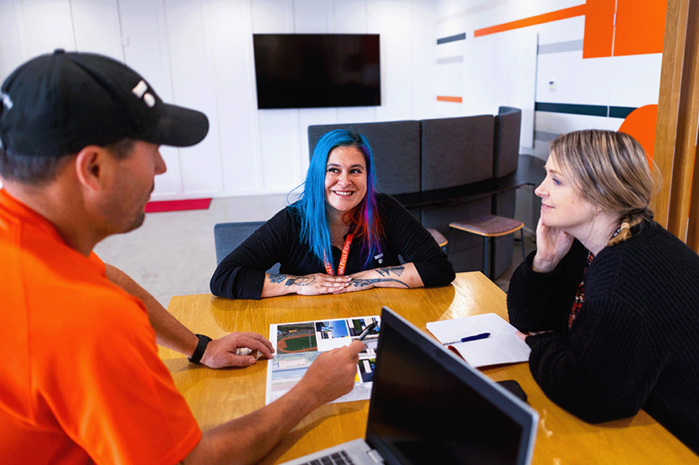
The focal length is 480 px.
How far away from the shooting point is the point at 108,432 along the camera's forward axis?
684mm

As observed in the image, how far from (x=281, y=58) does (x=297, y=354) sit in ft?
20.8

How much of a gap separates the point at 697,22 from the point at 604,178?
1.68m

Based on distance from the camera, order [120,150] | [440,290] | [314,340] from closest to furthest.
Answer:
[120,150], [314,340], [440,290]

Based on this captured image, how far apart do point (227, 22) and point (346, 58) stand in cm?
177

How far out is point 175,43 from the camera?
6.73 metres

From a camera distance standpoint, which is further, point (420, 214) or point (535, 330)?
point (420, 214)

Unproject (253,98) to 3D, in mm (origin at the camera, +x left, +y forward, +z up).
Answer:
(1422, 7091, 1985)

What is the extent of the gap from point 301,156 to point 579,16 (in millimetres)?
4325

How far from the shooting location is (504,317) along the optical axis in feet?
5.10

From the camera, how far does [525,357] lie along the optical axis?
1287 millimetres

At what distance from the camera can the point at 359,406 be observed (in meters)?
1.11

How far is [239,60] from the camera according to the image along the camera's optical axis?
6.96m

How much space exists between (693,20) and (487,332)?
202 centimetres

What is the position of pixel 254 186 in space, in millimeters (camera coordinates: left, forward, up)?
(1460, 7389, 711)

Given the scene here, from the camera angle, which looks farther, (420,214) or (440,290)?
(420,214)

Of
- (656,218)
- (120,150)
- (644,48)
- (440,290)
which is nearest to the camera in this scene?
(120,150)

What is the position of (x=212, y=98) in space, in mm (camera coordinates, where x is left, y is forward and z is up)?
(1996, 6984, 1945)

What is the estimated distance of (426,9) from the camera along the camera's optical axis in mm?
7510

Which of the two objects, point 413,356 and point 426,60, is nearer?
point 413,356

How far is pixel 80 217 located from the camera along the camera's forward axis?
73cm

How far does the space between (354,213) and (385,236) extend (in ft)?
0.55

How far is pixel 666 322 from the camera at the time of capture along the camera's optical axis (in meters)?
1.08
